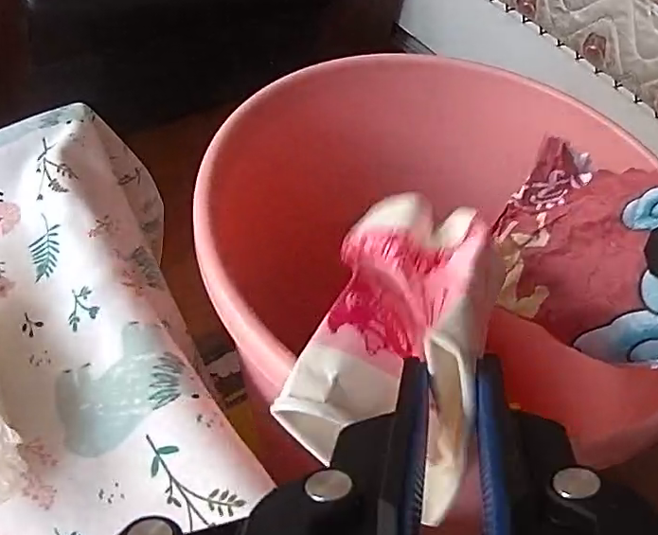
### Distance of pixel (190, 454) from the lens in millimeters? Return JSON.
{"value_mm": 179}

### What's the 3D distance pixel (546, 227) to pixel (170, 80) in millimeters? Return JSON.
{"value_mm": 874}

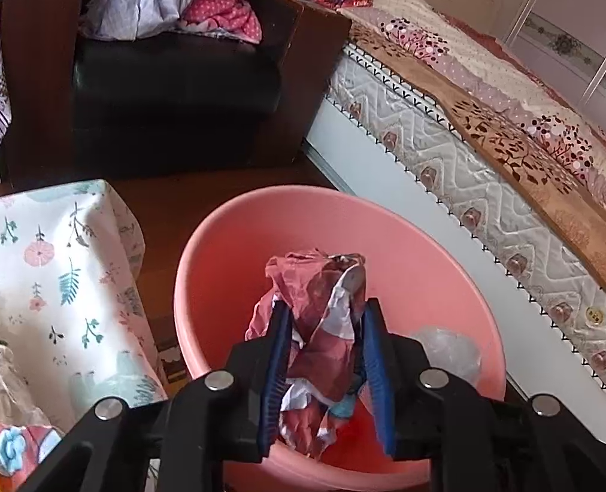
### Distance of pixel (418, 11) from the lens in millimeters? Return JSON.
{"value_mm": 1116}

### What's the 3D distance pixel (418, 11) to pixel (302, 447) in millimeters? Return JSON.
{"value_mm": 1426}

